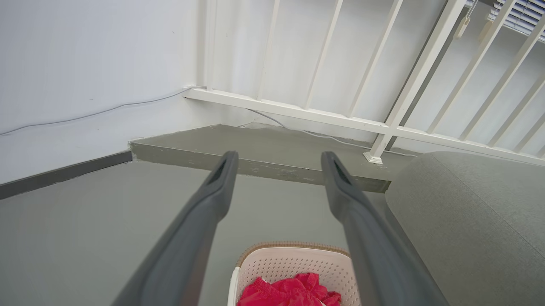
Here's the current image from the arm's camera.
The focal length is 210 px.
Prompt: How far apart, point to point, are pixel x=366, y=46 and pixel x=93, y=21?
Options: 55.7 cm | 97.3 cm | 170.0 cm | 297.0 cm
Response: 97.3 cm

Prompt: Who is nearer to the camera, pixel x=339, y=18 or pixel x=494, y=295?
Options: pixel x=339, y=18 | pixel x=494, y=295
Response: pixel x=494, y=295

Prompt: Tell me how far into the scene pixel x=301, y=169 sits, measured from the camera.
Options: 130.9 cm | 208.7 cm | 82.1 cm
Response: 82.1 cm

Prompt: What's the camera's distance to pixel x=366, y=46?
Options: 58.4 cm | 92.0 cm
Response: 92.0 cm

